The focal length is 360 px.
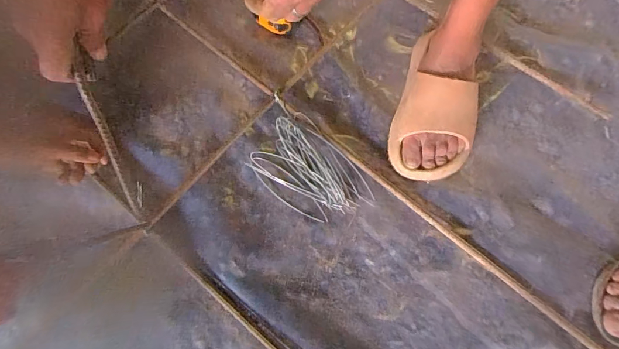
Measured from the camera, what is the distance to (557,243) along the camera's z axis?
51.2cm

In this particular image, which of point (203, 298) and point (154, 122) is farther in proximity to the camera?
point (154, 122)

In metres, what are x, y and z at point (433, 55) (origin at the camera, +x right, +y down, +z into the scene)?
(0.181, -0.174, 0.533)

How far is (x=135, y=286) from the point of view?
19.75 inches

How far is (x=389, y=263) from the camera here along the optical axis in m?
0.523

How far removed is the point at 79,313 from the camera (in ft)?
1.552

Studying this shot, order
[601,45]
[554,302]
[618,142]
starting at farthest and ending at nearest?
1. [601,45]
2. [618,142]
3. [554,302]

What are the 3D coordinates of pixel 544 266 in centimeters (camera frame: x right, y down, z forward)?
(32.2, 12.5, 49.7)

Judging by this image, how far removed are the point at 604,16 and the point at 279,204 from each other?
0.715 metres

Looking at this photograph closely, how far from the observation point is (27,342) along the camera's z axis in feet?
1.466

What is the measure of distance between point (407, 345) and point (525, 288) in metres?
0.173

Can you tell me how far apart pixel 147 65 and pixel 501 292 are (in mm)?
667

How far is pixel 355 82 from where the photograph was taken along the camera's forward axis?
2.036 feet

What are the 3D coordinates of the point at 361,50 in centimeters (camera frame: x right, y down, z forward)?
(9.3, -22.3, 65.3)

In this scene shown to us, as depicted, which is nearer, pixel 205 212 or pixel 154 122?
pixel 205 212

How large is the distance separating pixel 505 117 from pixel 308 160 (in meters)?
0.325

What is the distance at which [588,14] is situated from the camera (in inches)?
27.36

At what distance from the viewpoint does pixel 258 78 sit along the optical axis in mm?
620

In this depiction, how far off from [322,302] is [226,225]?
0.581 feet

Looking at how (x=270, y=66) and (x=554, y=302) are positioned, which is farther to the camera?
(x=270, y=66)

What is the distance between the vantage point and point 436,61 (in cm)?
52.4

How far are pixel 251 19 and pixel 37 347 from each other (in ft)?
1.920

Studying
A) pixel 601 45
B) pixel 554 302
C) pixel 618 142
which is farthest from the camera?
pixel 601 45
